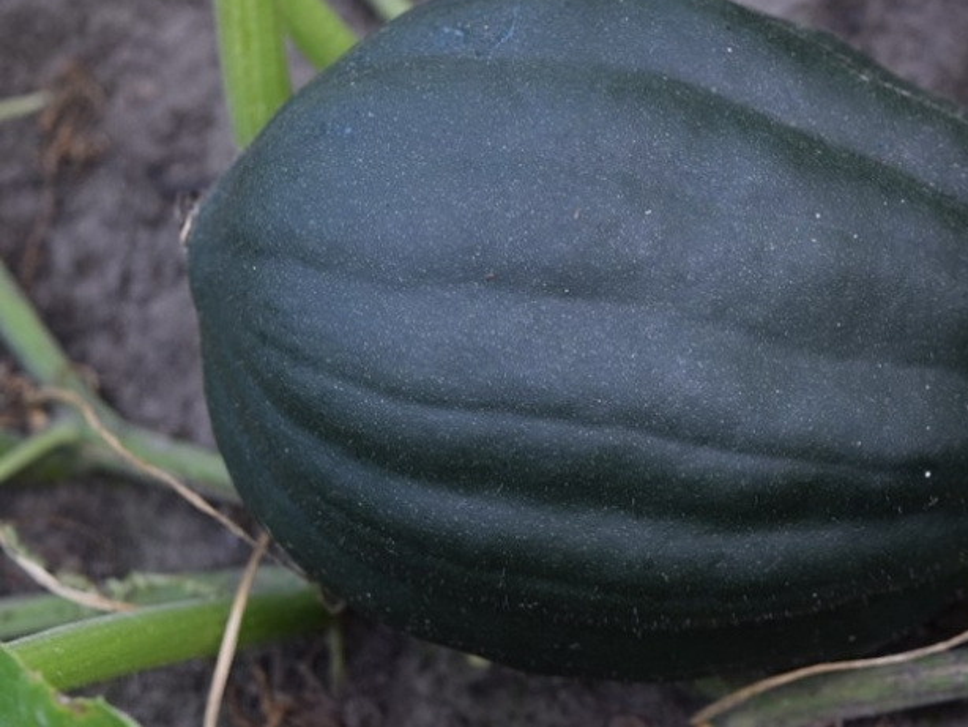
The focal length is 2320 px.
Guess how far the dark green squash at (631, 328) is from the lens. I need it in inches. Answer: 14.7 in.
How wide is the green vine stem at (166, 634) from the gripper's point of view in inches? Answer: 0.4 in, roughly.
